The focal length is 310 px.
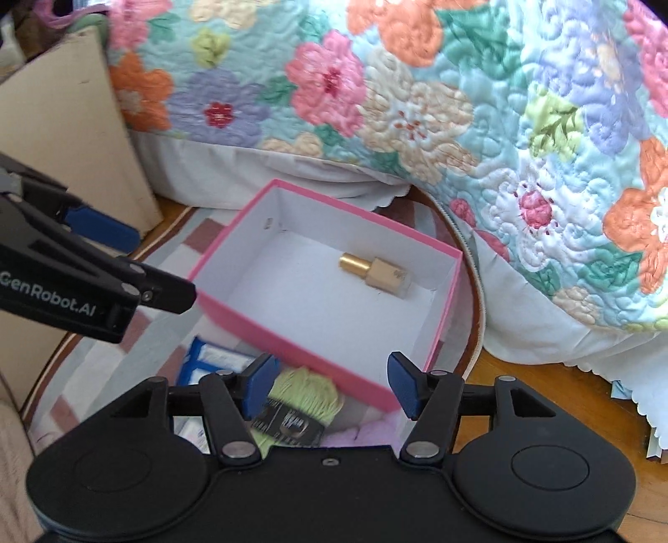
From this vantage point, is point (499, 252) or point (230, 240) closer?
point (499, 252)

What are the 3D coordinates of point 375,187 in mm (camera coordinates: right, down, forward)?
(70, -161, 469)

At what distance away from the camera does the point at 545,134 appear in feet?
0.639

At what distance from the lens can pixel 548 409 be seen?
0.065 meters

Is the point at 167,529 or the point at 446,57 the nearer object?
the point at 167,529

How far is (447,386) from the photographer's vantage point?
85 mm

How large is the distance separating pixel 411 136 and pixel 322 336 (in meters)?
0.276

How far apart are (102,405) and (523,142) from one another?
1.960 feet

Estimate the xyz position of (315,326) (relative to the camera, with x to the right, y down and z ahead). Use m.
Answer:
(-0.023, 0.051, 0.424)

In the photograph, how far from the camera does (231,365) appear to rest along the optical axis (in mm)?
371

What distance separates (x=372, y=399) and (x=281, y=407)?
10.4 cm

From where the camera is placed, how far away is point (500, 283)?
0.350 m

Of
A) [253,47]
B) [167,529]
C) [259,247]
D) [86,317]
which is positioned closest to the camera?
[167,529]

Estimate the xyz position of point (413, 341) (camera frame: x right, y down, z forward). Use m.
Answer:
(0.114, 0.073, 0.416)

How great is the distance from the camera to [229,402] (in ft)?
0.249

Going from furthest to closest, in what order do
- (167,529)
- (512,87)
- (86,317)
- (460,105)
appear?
(460,105), (512,87), (86,317), (167,529)

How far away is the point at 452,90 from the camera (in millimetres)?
224

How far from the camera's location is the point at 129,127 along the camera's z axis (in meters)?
0.408

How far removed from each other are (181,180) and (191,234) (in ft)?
0.331

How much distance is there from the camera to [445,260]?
39.2 cm

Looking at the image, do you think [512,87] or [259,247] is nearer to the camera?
[512,87]

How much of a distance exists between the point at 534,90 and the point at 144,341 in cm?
54.8

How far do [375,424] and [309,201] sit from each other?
306mm
